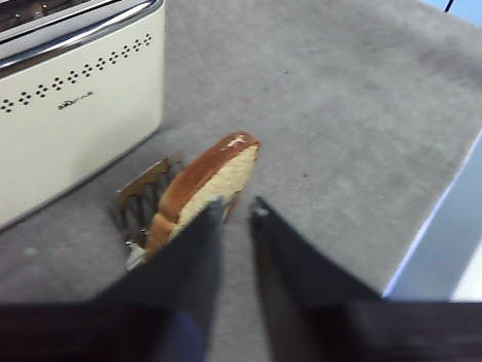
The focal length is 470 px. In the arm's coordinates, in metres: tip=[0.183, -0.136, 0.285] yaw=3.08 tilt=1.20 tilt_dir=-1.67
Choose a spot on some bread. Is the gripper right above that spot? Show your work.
Bread: pixel (206, 183)
Spot straight below the gripper: below the image
Offset right in the image ≈ -0.008 m
Offset up in the image ≈ 0.128 m
Image right, in the arm's axes = (cos(yaw), sin(yaw)) = (cos(3.08), sin(3.08)) = (-0.998, 0.062)
Image up, in the arm's axes = (-sin(yaw), cos(yaw)) = (-0.062, -0.998)
Move = offset right × image right + offset up × image up = -0.008 × (-0.998, 0.062) + 0.128 × (-0.062, -0.998) = (0.000, -0.128) m
Goal = tip + move = (0.183, -0.136) + (0.000, -0.128) = (0.183, -0.264) m
Length of the move = √(0.000² + (-0.128)²) = 0.128 m
Lined up (within 0.02 m)? 0.128 ≥ 0.02, so no
